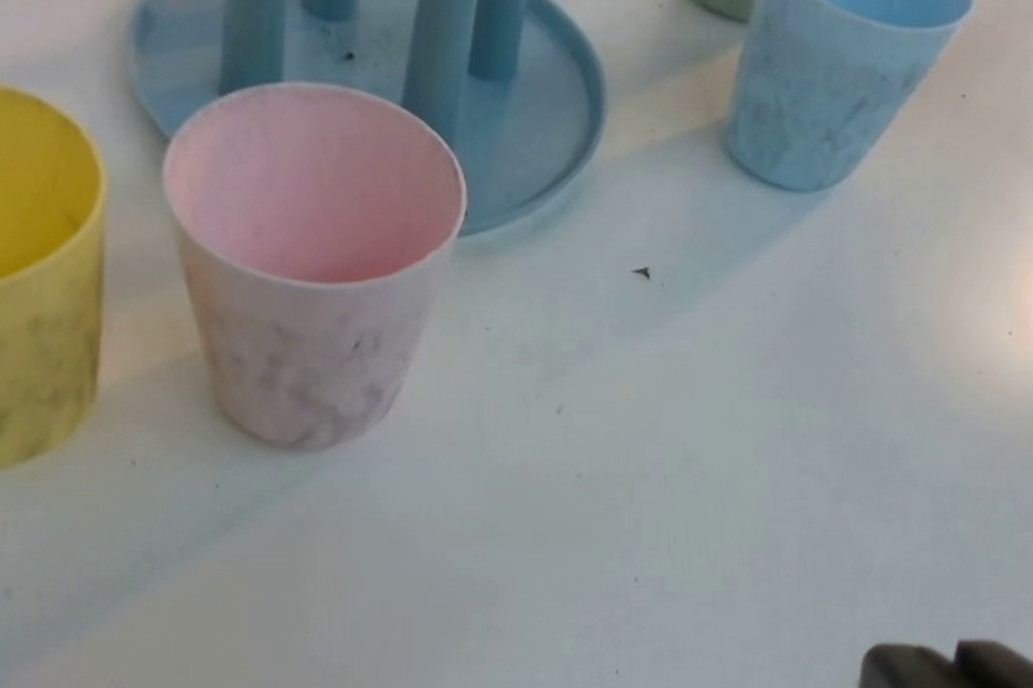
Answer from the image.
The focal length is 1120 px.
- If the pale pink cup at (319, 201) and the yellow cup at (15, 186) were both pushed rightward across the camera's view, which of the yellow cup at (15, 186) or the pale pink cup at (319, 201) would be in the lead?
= the pale pink cup
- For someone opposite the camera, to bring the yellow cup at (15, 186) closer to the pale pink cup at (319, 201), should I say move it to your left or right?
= left
